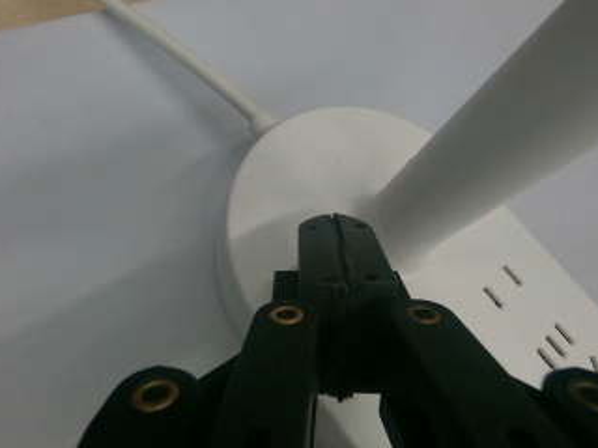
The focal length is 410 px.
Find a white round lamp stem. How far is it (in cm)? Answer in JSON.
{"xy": [597, 70], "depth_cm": 5.8}
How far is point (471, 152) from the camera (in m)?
0.080
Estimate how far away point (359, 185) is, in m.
0.131
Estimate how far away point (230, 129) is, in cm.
16.3
